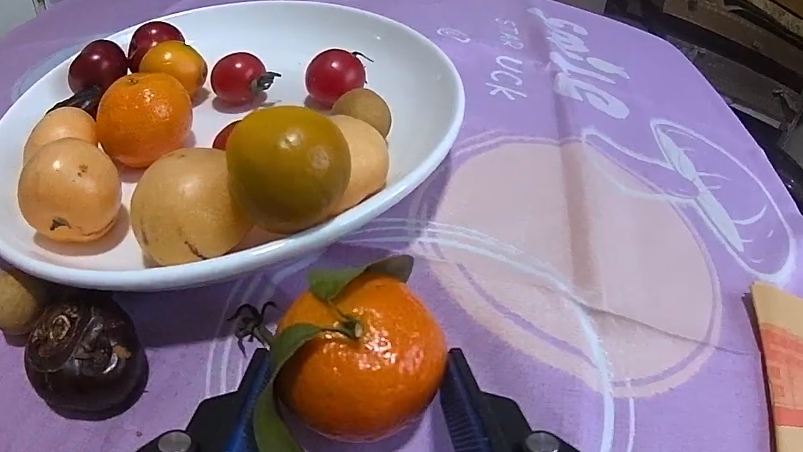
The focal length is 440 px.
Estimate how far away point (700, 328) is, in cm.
14.7
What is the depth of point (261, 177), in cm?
11.8
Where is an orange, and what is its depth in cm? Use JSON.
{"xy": [361, 389], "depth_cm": 9.4}
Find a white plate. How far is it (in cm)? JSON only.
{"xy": [412, 74], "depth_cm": 22.3}
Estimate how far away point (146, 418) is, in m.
0.122
